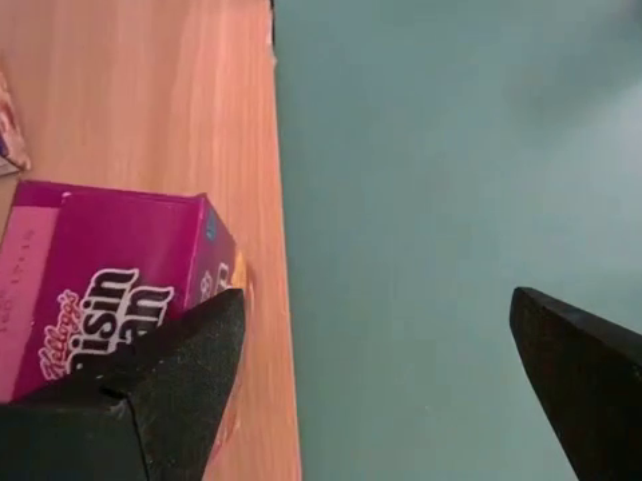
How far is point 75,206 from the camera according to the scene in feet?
0.339

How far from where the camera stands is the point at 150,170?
236 millimetres

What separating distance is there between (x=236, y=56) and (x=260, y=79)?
19 mm

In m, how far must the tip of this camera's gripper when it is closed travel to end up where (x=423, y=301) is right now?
0.187

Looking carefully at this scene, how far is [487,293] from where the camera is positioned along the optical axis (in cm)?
29.2

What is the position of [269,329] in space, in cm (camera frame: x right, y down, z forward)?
(-2.6, 4.5, 22.7)

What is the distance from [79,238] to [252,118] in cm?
16.5

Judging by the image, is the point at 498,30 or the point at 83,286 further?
the point at 498,30

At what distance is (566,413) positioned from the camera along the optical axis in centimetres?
9.2

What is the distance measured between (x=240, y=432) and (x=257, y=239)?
0.095 m

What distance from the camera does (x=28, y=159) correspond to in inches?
8.86

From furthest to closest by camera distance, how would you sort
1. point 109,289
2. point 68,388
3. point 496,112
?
point 496,112, point 109,289, point 68,388

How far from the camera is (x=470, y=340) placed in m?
0.283

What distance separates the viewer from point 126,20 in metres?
0.254

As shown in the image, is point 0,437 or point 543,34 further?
point 543,34

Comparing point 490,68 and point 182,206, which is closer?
point 182,206

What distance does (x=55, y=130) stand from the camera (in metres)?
0.234

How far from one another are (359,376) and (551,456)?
13.2 cm

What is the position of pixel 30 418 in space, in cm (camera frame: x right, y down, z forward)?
(-2.7, 1.7, 4.3)

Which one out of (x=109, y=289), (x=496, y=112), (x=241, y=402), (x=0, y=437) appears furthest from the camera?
(x=496, y=112)

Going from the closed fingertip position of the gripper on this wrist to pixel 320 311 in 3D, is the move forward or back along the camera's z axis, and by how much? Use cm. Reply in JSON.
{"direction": "forward", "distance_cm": 17.2}

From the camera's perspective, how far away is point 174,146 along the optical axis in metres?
0.241

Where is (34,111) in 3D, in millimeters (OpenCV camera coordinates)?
(-147, -67, 235)

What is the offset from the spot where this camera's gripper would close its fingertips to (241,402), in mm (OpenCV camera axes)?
(-56, 61, 110)

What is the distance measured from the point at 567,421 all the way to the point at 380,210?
21.8cm

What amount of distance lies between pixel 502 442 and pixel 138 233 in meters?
0.259

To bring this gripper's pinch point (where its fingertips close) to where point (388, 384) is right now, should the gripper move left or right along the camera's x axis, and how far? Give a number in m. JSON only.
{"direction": "right", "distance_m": 0.025}
